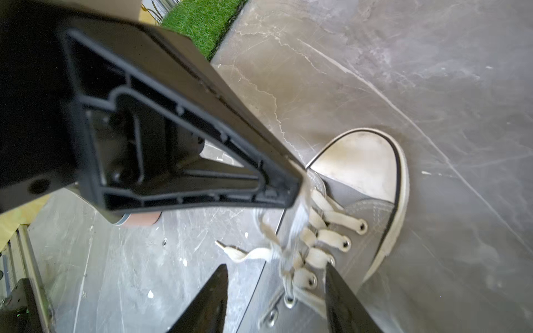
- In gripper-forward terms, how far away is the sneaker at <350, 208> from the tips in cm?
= 4.8
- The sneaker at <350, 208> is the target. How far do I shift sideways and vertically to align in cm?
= right by 5.6, up by 0.1
